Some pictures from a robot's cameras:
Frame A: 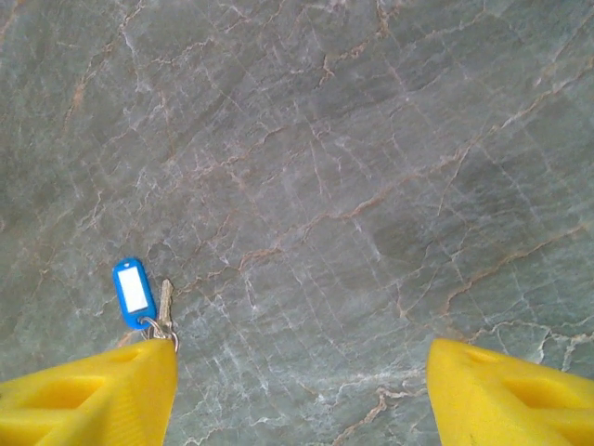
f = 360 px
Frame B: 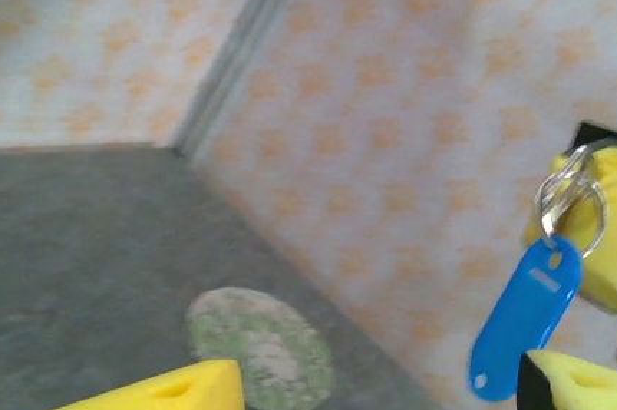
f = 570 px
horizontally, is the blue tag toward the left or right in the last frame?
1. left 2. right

2

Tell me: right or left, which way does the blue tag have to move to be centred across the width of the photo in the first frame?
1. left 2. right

2

